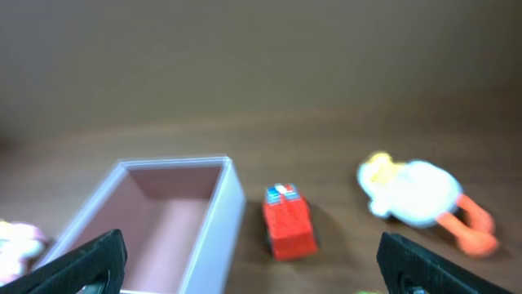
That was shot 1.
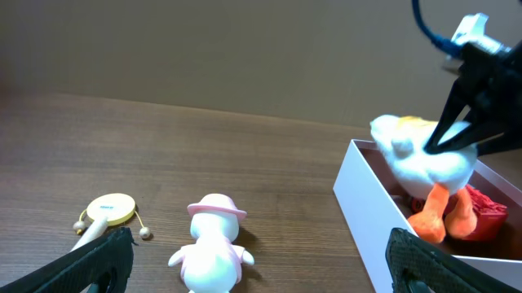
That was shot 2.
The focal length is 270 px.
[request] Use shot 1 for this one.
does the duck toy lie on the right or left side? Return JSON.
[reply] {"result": "right"}
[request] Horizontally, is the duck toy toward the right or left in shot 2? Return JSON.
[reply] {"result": "right"}
